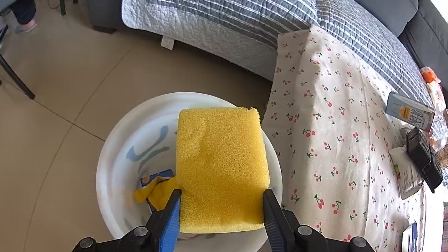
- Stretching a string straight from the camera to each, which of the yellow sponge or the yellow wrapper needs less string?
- The yellow sponge
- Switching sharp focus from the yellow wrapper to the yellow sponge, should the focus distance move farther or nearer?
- Nearer
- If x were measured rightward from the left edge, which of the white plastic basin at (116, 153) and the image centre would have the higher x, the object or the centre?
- The centre
